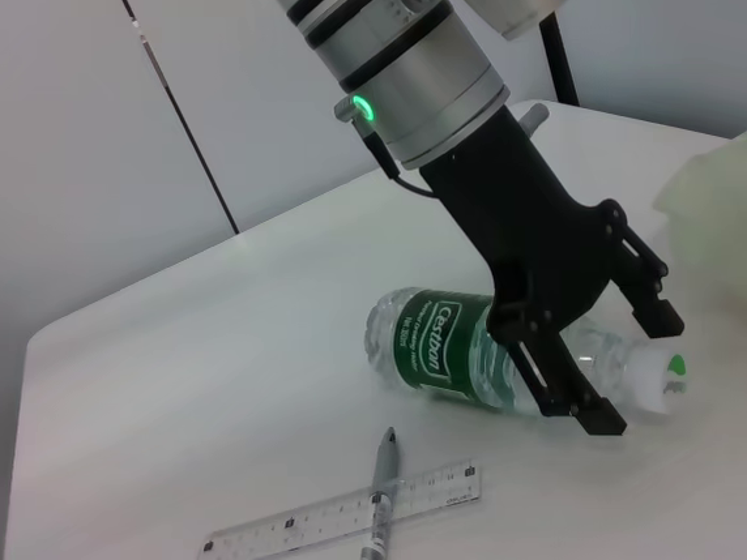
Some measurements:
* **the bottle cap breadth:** 2.7 centimetres
